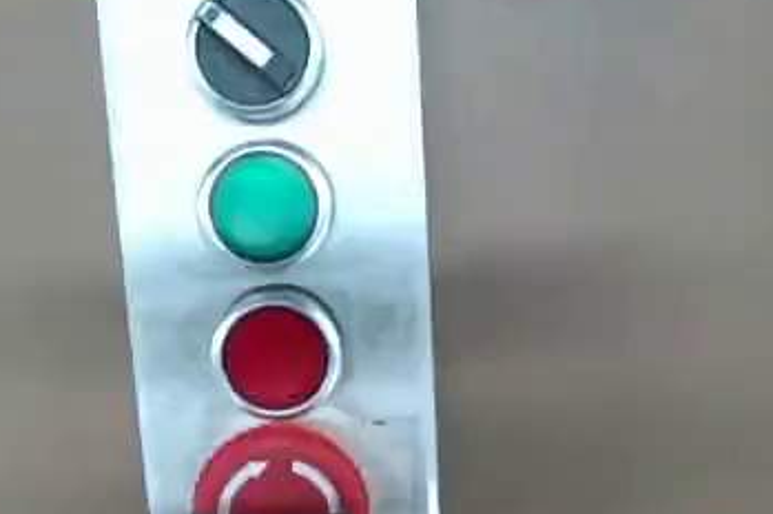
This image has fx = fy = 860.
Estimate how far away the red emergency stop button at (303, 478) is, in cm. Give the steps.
True size ≈ 3.6 cm
Edge pixels: (202, 471), (363, 483)
Size in the image = √((363 - 202)² + (483 - 471)²) = 161 px
Distance from the camera = focal length · true size / size in the image = 860 · 3.6 / 161 = 19.2 cm
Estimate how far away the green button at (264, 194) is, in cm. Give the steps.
True size ≈ 2.3 cm
Edge pixels: (264, 153), (264, 262)
Size in the image = 262 - 153 = 109 px
Distance from the camera = focal length · true size / size in the image = 860 · 2.3 / 109 = 18.1 cm
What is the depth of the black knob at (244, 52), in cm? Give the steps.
True size ≈ 2.5 cm
Edge pixels: (195, 57), (317, 46)
Size in the image = √((317 - 195)² + (57 - 46)²) = 122 px
Distance from the camera = focal length · true size / size in the image = 860 · 2.5 / 122 = 17.6 cm
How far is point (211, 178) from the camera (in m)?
0.185
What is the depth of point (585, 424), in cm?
27.0
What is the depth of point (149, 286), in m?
0.197
